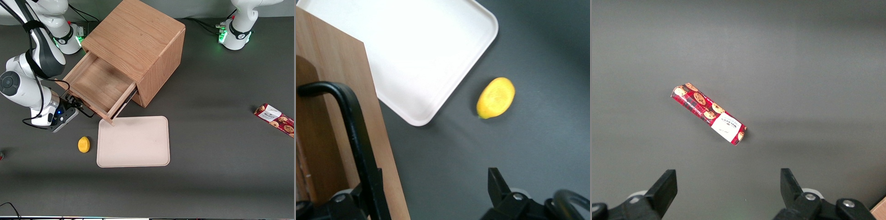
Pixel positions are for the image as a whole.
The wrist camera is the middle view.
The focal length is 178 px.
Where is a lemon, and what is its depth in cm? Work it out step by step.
Location: (496, 97)
Edge pixels: (478, 116), (512, 83)
Span in the image = √((512 - 478)² + (116 - 83)²) = 47 px
Actual span ≈ 8.4 cm
Distance = focal length × actual span / span in the image = 178 × 8.4 / 47 = 31.8 cm
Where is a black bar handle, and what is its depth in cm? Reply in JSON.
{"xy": [353, 137], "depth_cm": 10.7}
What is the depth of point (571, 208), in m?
0.085
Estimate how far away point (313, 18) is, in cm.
15.6
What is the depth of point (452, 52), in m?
0.354
